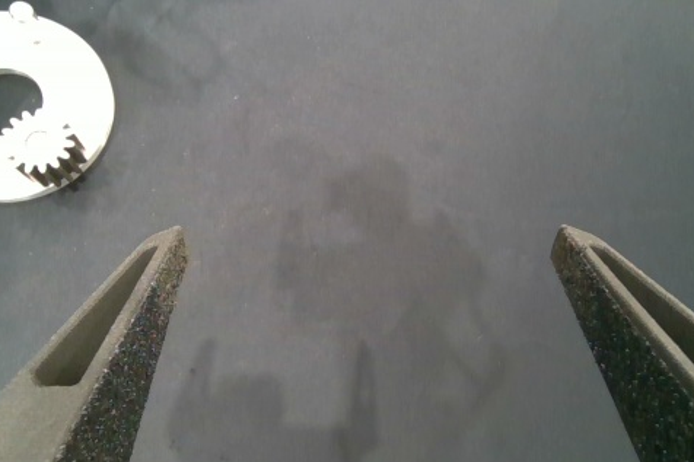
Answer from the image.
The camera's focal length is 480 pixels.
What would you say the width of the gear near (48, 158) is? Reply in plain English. Around 4.1 centimetres across.
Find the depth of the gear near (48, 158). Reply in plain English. That's 29.4 centimetres.
